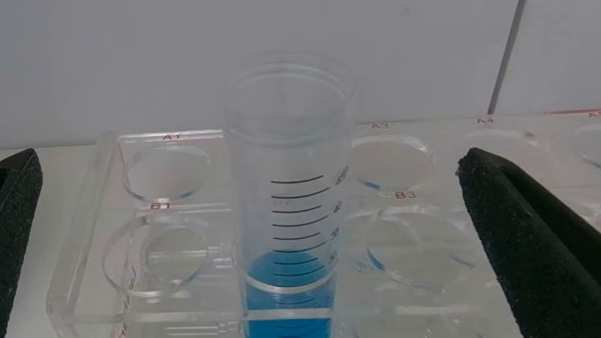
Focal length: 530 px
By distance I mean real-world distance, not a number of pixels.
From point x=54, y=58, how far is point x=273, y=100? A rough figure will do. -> roughly 12 cm
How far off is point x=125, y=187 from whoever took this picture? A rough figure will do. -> roughly 28 cm
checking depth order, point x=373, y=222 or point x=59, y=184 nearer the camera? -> point x=373, y=222
